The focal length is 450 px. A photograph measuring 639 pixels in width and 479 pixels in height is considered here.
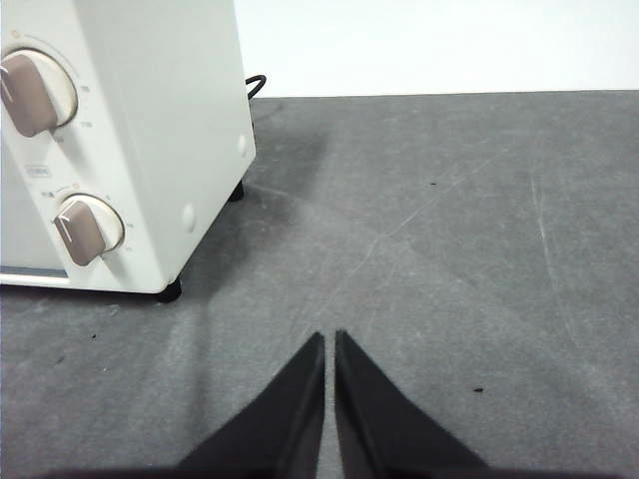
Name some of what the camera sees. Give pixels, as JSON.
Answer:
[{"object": "black cable", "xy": [263, 82]}]

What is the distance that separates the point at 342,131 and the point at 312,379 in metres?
0.494

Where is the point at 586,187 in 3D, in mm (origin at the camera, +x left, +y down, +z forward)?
(-238, -47, 416)

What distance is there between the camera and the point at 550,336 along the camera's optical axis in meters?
0.270

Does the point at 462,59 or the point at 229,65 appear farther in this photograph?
the point at 462,59

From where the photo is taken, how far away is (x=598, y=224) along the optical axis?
36.5cm

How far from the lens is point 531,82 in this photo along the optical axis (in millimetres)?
637

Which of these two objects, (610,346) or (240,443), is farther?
(610,346)

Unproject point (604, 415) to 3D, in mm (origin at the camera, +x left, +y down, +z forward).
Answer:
(-139, 89, 226)

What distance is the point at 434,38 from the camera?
2.033 feet

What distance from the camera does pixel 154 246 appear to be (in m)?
0.260

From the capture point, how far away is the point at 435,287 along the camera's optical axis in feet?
1.021

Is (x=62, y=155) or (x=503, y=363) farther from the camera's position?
(x=503, y=363)

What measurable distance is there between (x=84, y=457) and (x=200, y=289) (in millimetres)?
125

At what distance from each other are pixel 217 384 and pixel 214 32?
23.7 cm

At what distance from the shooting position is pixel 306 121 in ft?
1.953

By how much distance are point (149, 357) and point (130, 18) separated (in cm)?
18.6

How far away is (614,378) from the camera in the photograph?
0.244 metres
